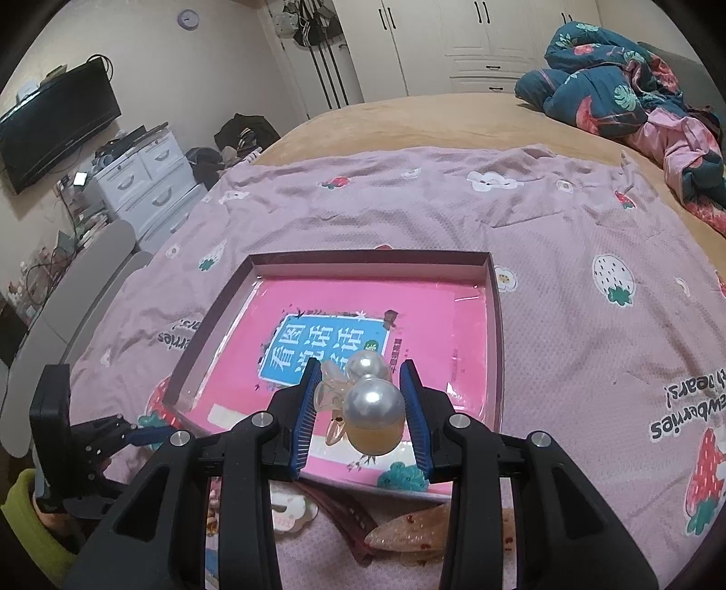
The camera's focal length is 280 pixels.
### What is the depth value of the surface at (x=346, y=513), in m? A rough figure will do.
about 0.15 metres

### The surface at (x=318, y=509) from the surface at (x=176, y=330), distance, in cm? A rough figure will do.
about 31 centimetres

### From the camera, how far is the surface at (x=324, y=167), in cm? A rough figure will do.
about 58 centimetres

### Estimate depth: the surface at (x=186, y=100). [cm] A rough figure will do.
about 139 centimetres

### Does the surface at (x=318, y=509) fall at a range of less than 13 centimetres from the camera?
no

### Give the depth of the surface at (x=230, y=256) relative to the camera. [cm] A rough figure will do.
about 41 centimetres

